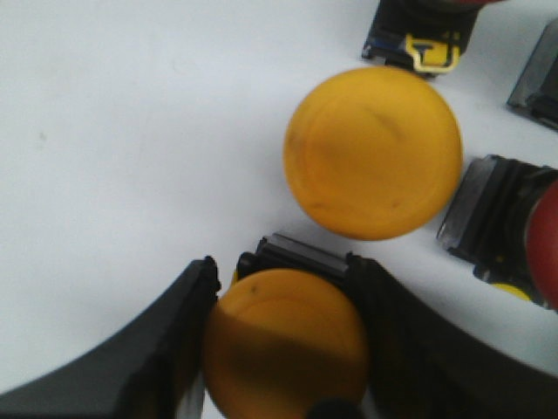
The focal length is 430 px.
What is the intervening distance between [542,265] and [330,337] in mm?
46

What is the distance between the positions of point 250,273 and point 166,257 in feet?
0.17

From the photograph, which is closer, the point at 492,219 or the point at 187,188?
the point at 492,219

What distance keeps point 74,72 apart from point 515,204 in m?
0.17

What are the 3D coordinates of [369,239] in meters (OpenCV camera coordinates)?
(0.020, 0.011, 0.094)

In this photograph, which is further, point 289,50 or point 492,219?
point 289,50

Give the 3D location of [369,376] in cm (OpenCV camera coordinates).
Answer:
(2.1, 4.4, 10.1)

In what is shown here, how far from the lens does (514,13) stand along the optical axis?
0.16 m

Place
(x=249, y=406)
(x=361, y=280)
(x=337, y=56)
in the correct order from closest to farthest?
(x=249, y=406), (x=361, y=280), (x=337, y=56)

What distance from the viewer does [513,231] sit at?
4.82 inches

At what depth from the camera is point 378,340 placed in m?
0.10

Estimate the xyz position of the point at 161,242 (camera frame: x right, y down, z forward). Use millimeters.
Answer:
(-48, 21, 174)

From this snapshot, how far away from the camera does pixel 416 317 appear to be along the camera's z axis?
8.8cm

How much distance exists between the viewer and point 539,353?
0.16 m

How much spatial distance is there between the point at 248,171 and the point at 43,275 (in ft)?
0.32

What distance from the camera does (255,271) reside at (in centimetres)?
13.9

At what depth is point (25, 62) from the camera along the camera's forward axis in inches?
7.01

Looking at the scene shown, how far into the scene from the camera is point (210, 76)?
0.559 feet

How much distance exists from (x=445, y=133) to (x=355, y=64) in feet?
0.28

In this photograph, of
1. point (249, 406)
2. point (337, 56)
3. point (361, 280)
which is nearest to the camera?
point (249, 406)

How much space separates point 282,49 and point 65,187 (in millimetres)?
105

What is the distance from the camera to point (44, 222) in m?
0.18

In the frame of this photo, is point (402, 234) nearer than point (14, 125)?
Yes
